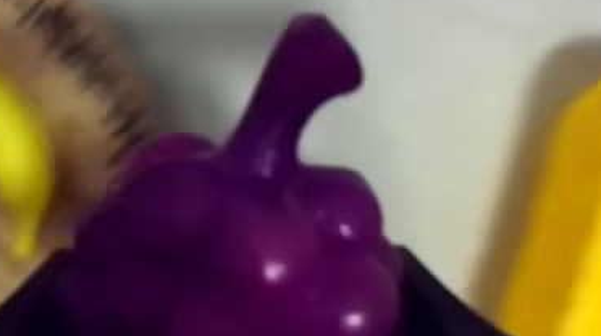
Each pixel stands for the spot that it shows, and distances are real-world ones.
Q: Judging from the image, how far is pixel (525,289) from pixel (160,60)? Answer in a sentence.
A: The distance from pixel (525,289) to pixel (160,60) is 23.3 cm.
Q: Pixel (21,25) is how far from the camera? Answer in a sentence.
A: From the viewpoint of this photo, pixel (21,25) is 29.6 cm away.
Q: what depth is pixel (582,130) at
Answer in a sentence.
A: The distance between the lens and pixel (582,130) is 31.1 cm.
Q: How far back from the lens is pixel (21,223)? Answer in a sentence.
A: The range from the camera to pixel (21,223) is 29.2 cm.
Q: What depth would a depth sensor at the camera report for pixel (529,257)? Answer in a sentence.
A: The range from the camera to pixel (529,257) is 33.3 cm.
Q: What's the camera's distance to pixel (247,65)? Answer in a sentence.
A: The picture puts pixel (247,65) at a depth of 33.1 cm.
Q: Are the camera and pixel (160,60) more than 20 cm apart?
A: yes
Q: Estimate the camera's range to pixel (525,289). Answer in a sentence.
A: The distance between the lens and pixel (525,289) is 32.3 cm.
